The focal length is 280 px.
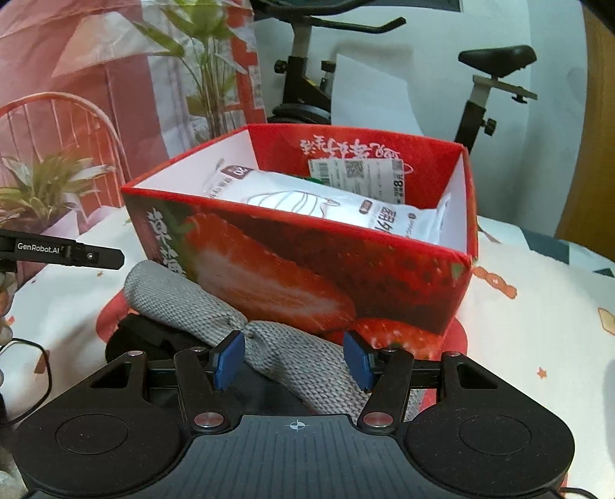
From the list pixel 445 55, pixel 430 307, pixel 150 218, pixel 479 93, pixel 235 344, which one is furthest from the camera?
pixel 445 55

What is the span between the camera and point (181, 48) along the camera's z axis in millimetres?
498

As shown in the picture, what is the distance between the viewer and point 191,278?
10.51 inches

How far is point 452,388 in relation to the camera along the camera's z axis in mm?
64

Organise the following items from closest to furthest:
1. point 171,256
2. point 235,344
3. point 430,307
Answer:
point 235,344
point 430,307
point 171,256

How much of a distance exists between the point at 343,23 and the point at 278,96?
40.6 centimetres

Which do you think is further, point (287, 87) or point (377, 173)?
point (287, 87)

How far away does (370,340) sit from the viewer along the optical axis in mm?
188

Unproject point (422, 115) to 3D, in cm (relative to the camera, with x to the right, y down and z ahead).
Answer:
(49.6, -58.6, 90.9)

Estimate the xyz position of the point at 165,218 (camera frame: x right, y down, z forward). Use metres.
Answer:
(-0.110, -0.043, 0.226)

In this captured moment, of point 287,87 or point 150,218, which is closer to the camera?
point 150,218

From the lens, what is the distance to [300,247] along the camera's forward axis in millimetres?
168

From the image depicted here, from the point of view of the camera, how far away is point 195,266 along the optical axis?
247 mm

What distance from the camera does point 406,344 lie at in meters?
0.174

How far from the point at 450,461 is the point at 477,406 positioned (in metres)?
0.021

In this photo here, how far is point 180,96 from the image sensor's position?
562mm

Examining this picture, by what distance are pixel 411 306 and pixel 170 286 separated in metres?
0.197

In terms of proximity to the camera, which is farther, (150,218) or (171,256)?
(171,256)

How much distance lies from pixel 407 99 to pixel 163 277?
103.0cm

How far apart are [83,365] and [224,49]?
0.794 metres

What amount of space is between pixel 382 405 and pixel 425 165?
0.313 meters

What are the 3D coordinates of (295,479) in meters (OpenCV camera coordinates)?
(0.000, 0.037, 0.040)

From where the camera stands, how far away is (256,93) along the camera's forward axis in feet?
2.540
